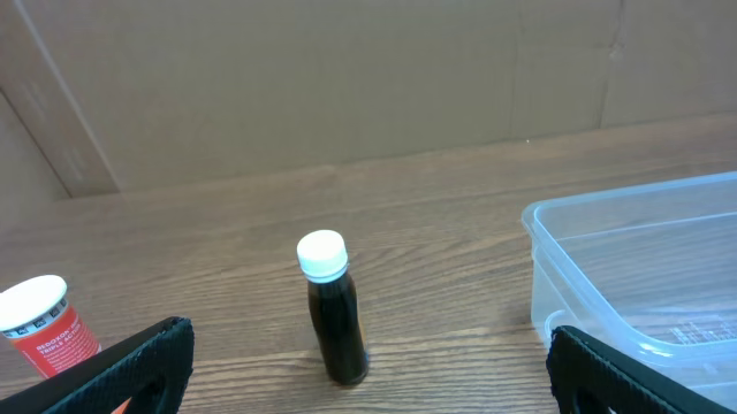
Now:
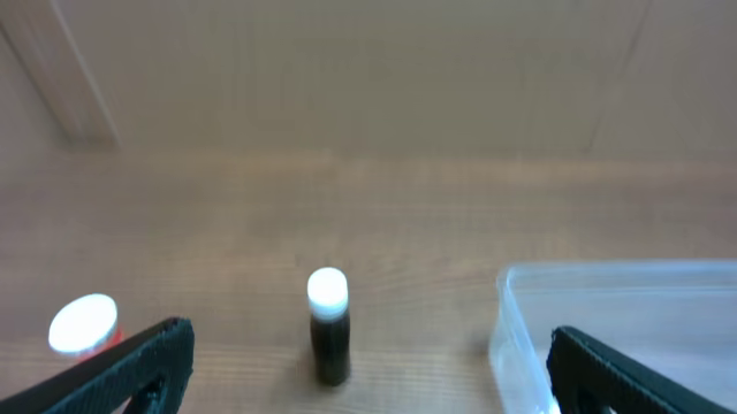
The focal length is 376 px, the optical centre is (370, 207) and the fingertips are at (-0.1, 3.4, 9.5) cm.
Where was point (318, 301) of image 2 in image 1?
[311, 260]
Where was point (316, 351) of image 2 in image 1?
[321, 340]
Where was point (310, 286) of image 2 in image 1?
[301, 250]
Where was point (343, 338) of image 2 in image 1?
[349, 311]
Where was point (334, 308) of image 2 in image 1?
[330, 267]
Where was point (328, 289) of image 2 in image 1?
[322, 248]
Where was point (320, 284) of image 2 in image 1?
[312, 245]
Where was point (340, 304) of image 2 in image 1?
[337, 261]
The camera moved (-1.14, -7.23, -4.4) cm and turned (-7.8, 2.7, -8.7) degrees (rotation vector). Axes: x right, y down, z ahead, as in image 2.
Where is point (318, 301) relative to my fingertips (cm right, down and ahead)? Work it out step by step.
Same point in image 1: (311, 260)
Lens distortion: small
Without the rotation = (311, 260) rotated by (7.8, -2.7, 8.7) degrees = (290, 198)
Shift in y = 198 - 301 = -103 px
Pixels from centre = 198 - 207 = -9 px
Depth = (focal length × move down - pixels from centre × move ahead) / shift = (376 × (-7.23) - (-9) × (-4.4)) / (-103) = (-2718.48 - 39.6) / (-103) = -2758.08 / (-103) = 26.8 cm
Right of the camera = (x - centre x) × depth / focal length = (318 - 370) × 26.8 / 376 = -3.7 cm
Down from the camera = (y - centre y) × depth / focal length = (301 - 207) × 26.8 / 376 = 6.7 cm
From the fingertips = (right, down, depth) - fingertips = (-3.7, 6.7, 26.8) - (-0.1, 3.4, 9.5) = (-3.6, 3.3, 17.3) cm
Is that point where the fingertips would close? no
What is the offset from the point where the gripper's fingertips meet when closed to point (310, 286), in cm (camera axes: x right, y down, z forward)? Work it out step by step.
Same point in image 1: (301, 250)
Lens distortion: small
Without the rotation = (301, 250) rotated by (7.8, -2.7, 8.7) degrees = (281, 187)
Shift in y = 187 - 286 = -99 px
Pixels from centre = 187 - 207 = -20 px
Depth = (focal length × move down - pixels from centre × move ahead) / shift = (376 × (-7.23) - (-20) × (-4.4)) / (-99) = (-2718.48 - 88) / (-99) = -2806.48 / (-99) = 28.3 cm
Right of the camera = (x - centre x) × depth / focal length = (310 - 370) × 28.3 / 376 = -4.5 cm
Down from the camera = (y - centre y) × depth / focal length = (286 - 207) × 28.3 / 376 = 5.9 cm
From the fingertips = (right, down, depth) - fingertips = (-4.5, 5.9, 28.3) - (-0.1, 3.4, 9.5) = (-4.4, 2.5, 18.8) cm
Is that point where the fingertips would close? no
